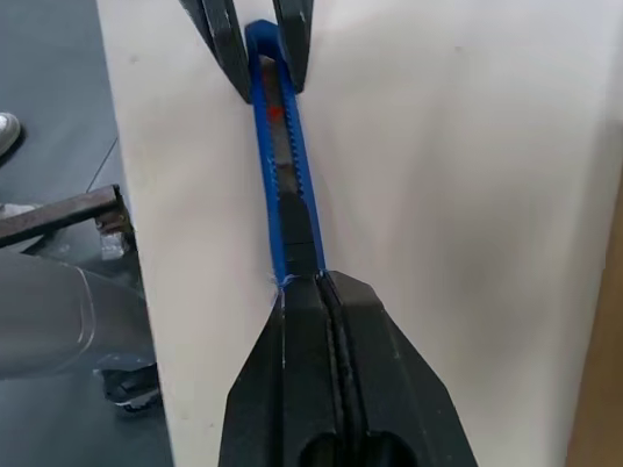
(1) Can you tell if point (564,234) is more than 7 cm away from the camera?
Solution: yes
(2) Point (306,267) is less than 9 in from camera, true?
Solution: yes
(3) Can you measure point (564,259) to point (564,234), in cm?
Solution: 0.9
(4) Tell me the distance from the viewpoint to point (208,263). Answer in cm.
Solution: 14.3
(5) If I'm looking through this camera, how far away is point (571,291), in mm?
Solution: 144
